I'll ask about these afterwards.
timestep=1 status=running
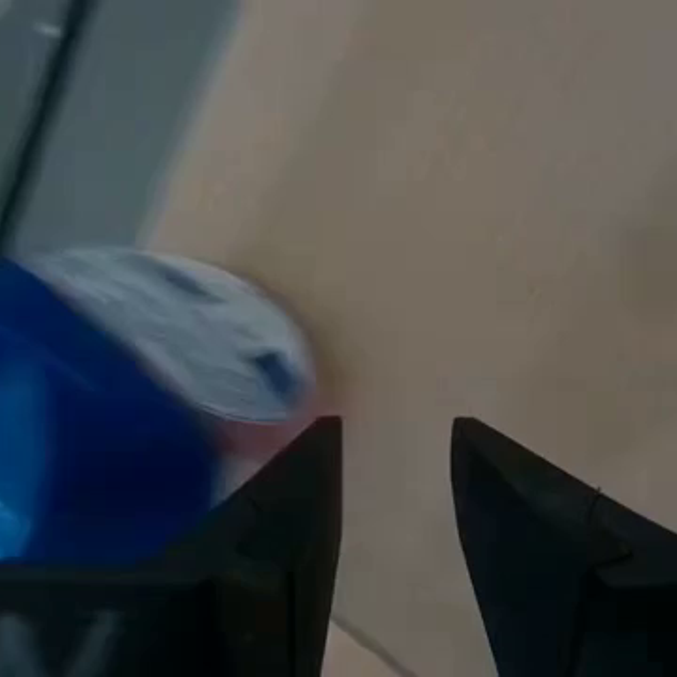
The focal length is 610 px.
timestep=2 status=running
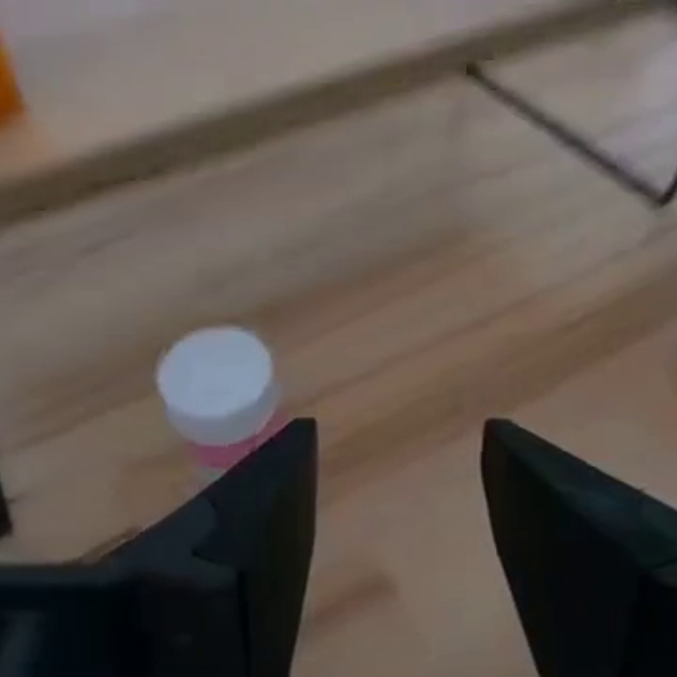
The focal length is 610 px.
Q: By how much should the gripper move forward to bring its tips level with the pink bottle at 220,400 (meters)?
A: Approximately 0.084m.
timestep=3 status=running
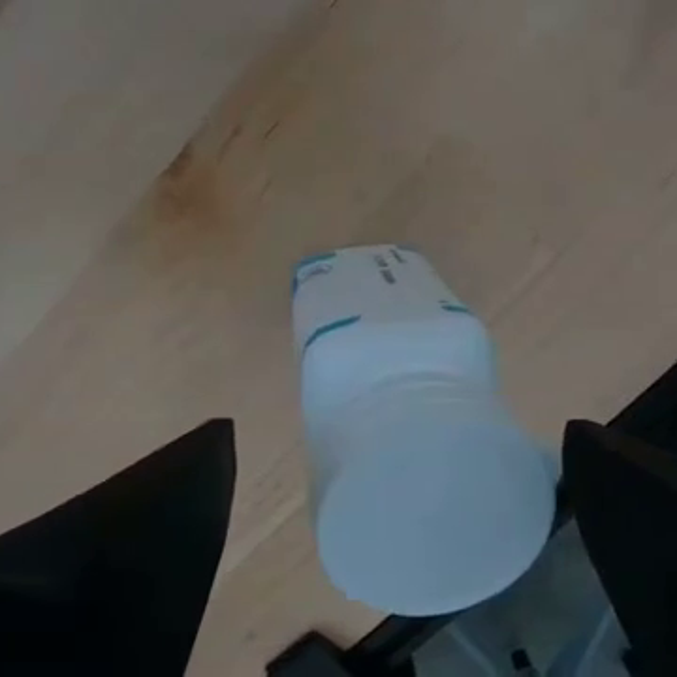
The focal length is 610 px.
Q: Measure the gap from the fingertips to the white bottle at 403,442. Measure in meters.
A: Approximately 0.017m.
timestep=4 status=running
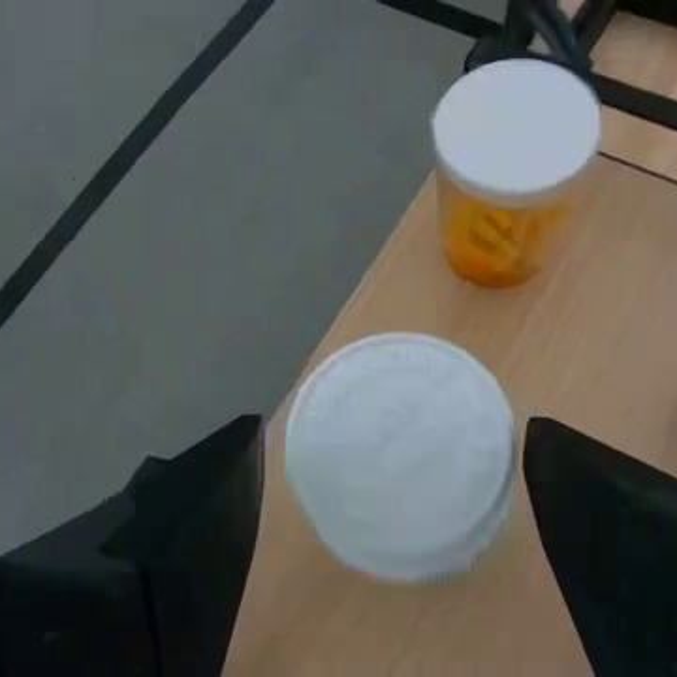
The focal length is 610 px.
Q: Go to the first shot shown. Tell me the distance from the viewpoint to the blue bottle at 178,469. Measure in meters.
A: Approximately 0.111m.
